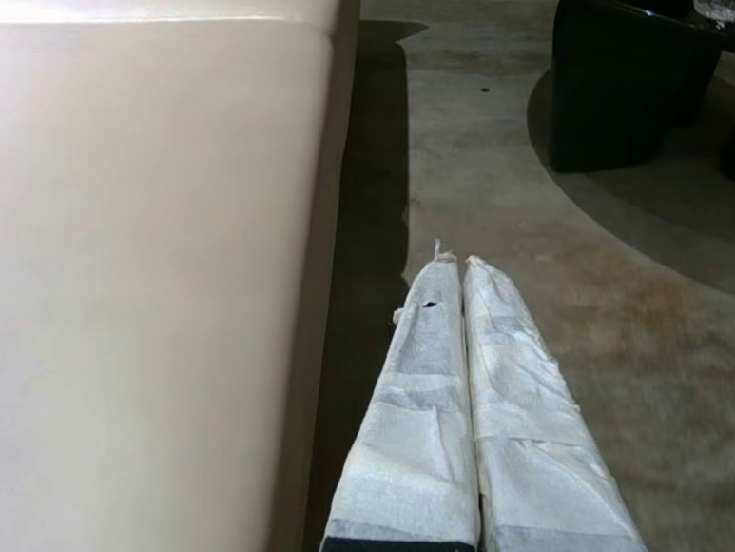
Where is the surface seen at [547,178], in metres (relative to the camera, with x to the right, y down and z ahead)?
(0.361, -0.194, 1.220)

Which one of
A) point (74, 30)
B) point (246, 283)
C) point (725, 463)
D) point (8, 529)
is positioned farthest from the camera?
point (725, 463)

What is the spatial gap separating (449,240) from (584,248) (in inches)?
9.47

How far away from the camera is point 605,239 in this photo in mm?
1088

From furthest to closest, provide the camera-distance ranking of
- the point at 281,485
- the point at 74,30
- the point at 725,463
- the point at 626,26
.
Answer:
the point at 626,26 → the point at 725,463 → the point at 74,30 → the point at 281,485

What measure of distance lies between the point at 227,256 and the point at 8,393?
0.520 feet

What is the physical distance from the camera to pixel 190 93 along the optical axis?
60.1cm

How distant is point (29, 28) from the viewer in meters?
0.718

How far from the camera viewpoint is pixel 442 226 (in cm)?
112.0

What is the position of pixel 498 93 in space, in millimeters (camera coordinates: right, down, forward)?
(314, -430, 1461)

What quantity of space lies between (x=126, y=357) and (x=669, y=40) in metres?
1.005

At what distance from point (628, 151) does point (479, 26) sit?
0.729 m

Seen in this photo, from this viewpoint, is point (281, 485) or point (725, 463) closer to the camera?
point (281, 485)

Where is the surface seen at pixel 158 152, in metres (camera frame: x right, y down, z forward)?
(-0.173, -0.102, 0.526)

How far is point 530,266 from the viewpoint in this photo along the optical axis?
1044 millimetres

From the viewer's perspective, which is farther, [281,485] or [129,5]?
[129,5]

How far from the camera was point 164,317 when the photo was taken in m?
0.398

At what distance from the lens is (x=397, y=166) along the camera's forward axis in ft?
4.123

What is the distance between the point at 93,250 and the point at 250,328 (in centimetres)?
13.4

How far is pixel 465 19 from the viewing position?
69.75 inches

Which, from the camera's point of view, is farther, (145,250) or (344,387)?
(344,387)

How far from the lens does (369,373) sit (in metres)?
0.882

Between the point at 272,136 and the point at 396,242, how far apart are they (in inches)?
21.86
